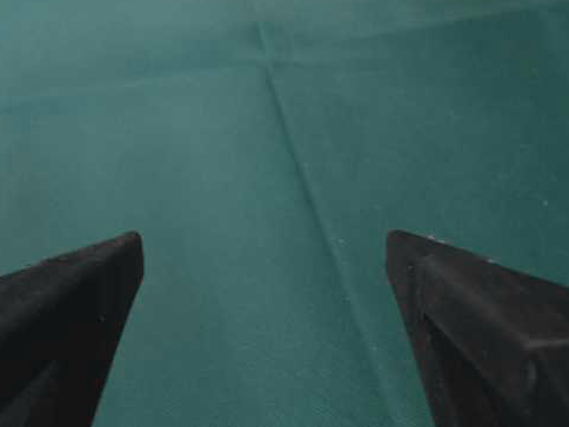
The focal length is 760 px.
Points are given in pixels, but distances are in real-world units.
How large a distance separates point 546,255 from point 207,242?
0.485 ft

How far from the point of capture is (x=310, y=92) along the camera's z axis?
39.4cm

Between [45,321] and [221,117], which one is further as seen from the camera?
[221,117]

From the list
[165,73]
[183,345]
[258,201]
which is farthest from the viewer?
[165,73]

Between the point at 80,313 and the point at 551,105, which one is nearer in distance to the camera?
the point at 80,313

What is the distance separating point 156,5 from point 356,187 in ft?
0.556

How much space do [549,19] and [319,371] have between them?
0.259 metres

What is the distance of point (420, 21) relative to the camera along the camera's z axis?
0.432 metres

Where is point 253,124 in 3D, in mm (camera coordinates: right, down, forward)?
(-15, -44, 379)

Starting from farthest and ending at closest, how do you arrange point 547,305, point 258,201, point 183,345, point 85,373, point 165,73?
point 165,73 → point 258,201 → point 183,345 → point 85,373 → point 547,305

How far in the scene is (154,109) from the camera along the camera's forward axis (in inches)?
15.09

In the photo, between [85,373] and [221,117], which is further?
[221,117]

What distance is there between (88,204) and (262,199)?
0.259ft

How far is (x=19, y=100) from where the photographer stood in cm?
38.5

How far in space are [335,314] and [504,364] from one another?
0.220m

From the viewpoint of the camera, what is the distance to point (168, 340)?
0.304m

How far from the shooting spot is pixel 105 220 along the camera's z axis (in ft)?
1.115

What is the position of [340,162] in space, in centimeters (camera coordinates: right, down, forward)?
(2.7, -2.4, 36.5)

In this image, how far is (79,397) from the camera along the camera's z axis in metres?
0.124

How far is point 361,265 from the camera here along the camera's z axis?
0.329m

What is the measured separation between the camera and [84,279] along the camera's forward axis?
0.121 meters

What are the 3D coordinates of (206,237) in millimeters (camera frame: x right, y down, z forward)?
(-34, 10, 336)

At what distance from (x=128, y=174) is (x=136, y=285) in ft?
0.685
